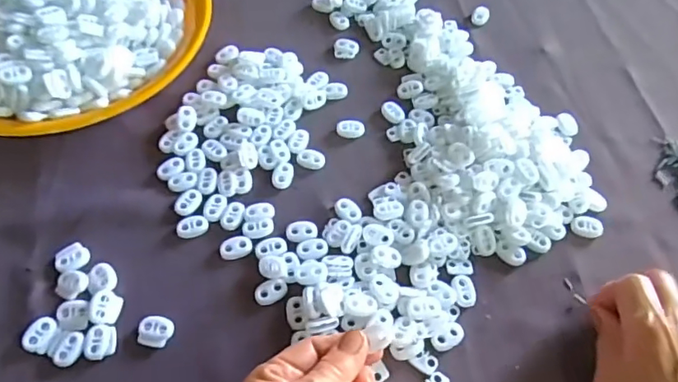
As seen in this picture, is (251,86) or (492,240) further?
(251,86)

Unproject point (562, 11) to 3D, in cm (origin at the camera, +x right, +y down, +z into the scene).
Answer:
(22.6, -18.1, 53.2)

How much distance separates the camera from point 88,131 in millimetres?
432

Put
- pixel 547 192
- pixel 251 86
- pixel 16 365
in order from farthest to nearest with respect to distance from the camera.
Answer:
pixel 251 86, pixel 547 192, pixel 16 365

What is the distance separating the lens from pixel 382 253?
1.211ft

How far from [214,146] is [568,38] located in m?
0.35

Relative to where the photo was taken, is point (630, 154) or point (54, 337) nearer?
point (54, 337)

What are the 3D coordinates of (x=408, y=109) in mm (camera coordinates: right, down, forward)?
(60, -70, 456)

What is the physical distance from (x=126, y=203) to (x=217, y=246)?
0.08m

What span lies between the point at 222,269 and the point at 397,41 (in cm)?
26.5

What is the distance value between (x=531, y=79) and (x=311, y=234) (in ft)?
0.83

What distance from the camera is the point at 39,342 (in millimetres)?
341

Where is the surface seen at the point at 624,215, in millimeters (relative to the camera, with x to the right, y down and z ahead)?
(219, 19, 404)

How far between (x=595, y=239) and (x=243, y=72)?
31.5 centimetres

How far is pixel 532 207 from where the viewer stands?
0.39 meters

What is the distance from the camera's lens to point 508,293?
37.1cm

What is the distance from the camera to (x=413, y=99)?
45.9 centimetres

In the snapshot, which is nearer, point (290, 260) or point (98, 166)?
point (290, 260)

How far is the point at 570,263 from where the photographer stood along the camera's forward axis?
1.259 feet

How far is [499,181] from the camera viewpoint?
0.40 meters

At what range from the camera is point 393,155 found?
1.416ft

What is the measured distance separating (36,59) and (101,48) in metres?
0.05

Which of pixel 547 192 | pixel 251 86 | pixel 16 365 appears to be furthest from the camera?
pixel 251 86
